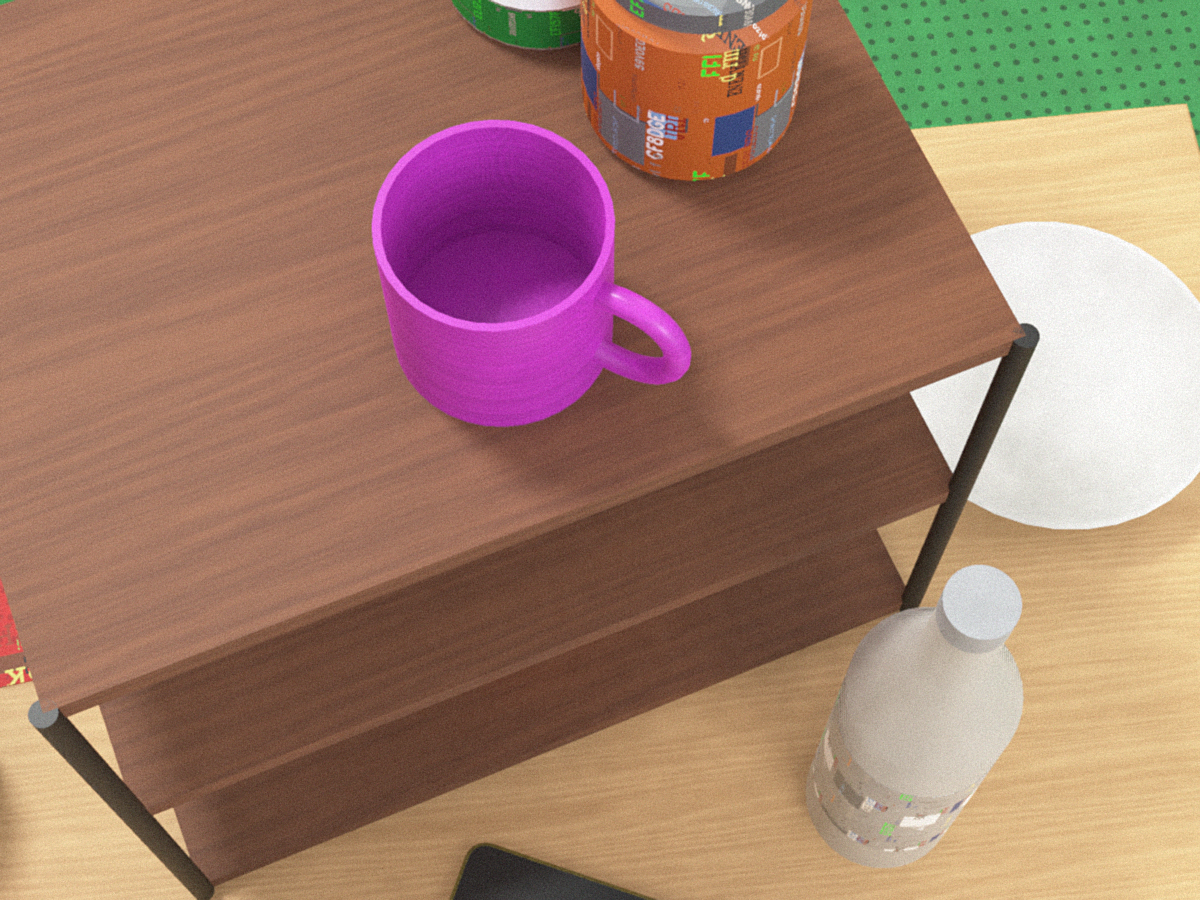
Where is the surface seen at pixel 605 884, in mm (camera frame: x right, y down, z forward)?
(3, 219, 1005)

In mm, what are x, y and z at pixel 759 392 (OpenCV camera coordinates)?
(61, -22, 768)

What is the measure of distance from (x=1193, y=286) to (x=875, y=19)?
1.149 meters

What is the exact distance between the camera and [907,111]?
7.166ft

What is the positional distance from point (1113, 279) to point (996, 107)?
110.2 centimetres

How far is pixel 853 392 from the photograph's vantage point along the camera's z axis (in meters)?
0.768

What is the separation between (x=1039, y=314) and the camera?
1138 mm

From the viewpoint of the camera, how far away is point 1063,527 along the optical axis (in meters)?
1.053

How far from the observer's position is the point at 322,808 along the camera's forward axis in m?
1.014

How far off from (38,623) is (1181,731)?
0.605 m

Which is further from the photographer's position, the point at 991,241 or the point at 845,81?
the point at 991,241

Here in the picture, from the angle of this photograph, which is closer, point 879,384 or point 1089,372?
point 879,384

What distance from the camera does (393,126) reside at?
2.676 ft

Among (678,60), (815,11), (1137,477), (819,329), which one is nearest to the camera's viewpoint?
(678,60)

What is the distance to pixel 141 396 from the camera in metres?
0.767

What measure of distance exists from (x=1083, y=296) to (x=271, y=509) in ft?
1.857

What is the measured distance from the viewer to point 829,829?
0.999 m
